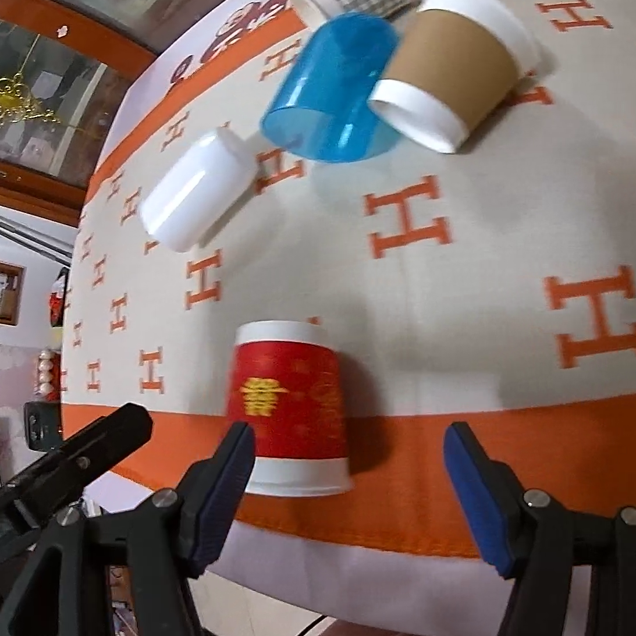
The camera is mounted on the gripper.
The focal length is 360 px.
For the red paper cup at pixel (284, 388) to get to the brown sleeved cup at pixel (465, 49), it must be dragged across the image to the right.
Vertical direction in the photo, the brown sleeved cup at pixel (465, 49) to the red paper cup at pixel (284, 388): down.
